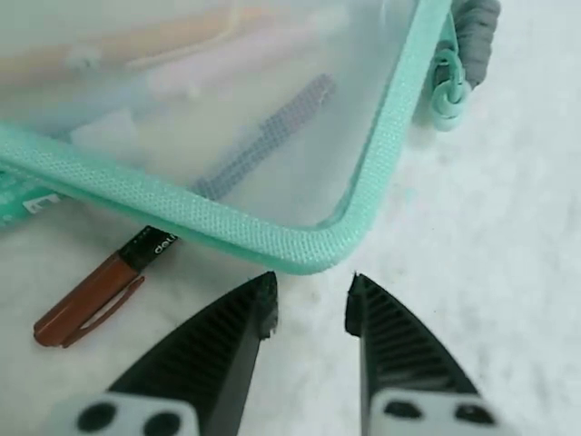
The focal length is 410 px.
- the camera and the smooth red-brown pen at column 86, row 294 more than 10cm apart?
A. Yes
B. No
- A.
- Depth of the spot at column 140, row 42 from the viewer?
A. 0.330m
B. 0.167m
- B.
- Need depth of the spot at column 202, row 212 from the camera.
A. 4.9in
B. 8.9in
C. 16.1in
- A.
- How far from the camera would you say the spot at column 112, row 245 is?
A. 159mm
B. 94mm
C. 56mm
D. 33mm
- A.
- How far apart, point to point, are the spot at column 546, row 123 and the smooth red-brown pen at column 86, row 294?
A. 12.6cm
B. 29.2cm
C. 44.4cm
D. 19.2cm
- D.
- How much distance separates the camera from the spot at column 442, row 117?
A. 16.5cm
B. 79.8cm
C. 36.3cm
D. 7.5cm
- A.
